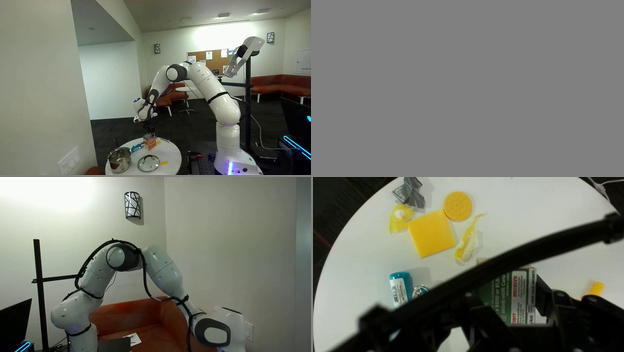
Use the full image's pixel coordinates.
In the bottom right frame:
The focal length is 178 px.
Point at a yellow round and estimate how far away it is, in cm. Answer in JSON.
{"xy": [458, 206], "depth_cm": 29.6}
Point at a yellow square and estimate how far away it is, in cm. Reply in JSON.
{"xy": [432, 234], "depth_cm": 29.6}
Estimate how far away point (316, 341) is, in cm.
30.4
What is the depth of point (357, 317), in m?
0.304
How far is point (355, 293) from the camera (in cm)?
30.2
